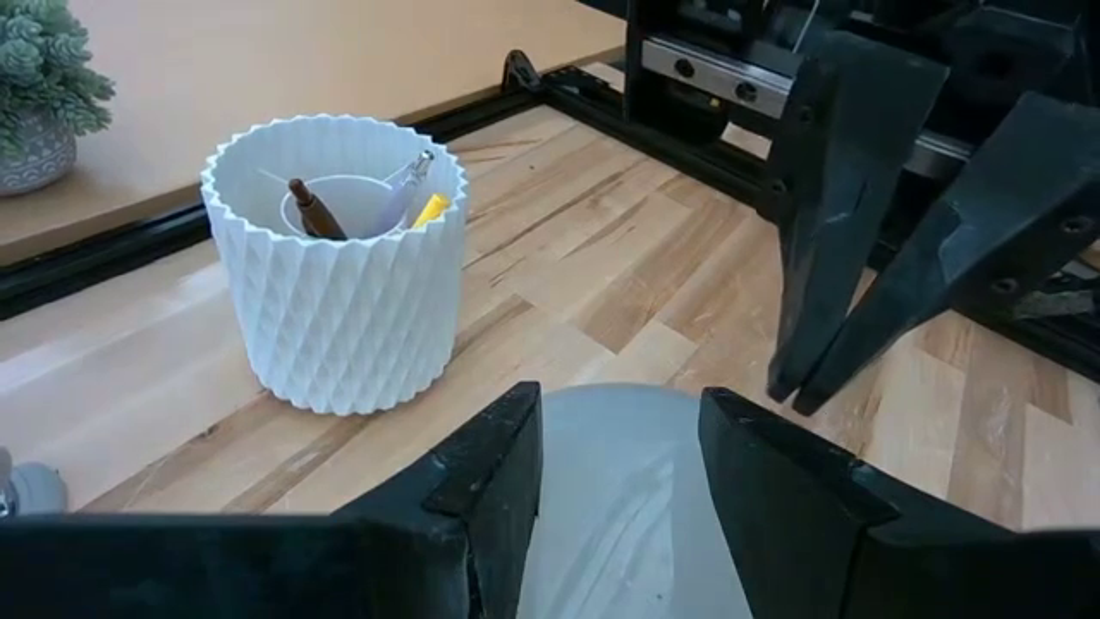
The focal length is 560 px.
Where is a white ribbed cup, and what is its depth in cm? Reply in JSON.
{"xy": [337, 260], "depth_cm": 22.7}
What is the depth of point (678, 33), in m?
0.167
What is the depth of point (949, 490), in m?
0.345
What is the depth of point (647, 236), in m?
0.483
